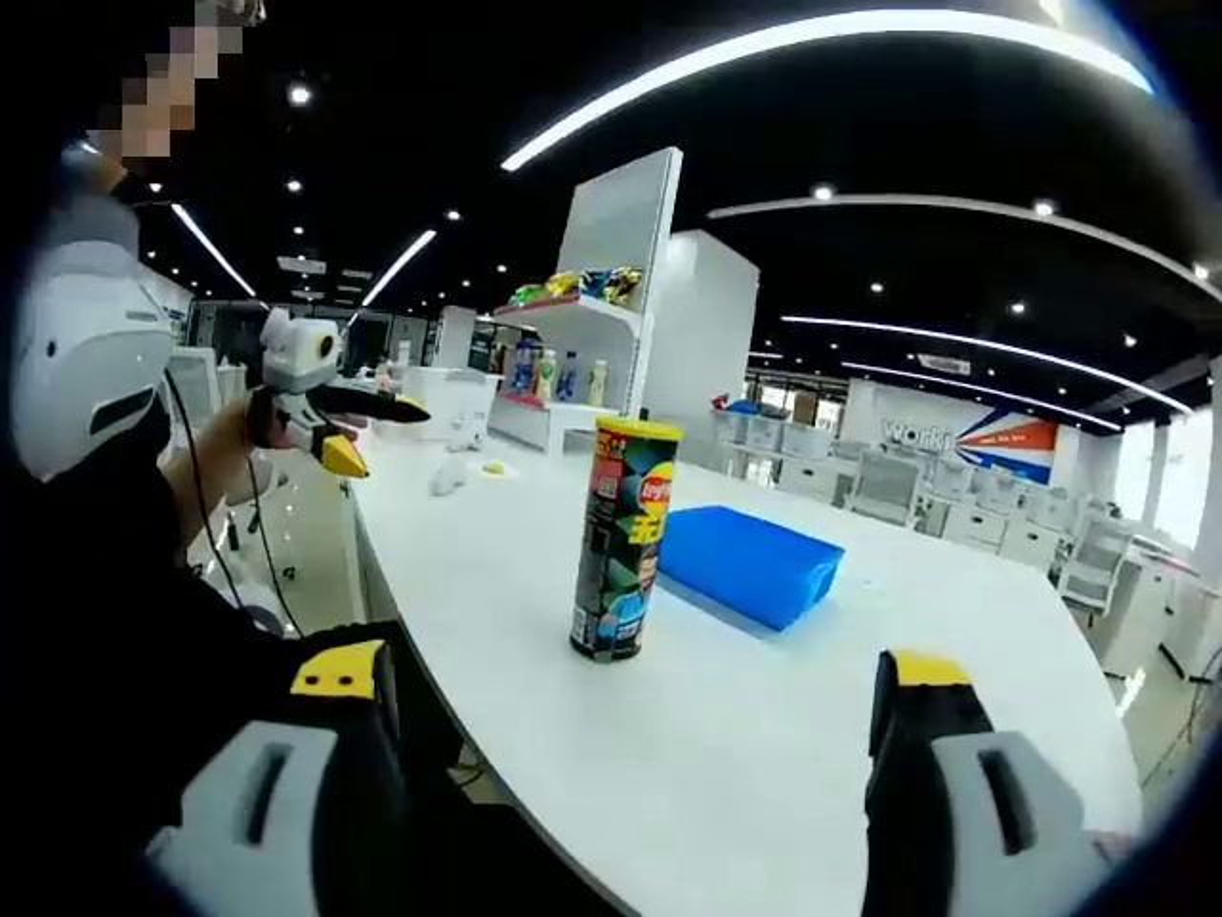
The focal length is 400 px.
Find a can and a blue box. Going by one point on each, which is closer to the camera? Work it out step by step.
Can: pixel (634, 449), depth ≈ 28.5 cm
Blue box: pixel (760, 568), depth ≈ 42.4 cm
Compare the depths: 28.5 < 42.4
Answer: can
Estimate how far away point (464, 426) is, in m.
1.240
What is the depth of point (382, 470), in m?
0.774
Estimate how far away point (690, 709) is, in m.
0.273
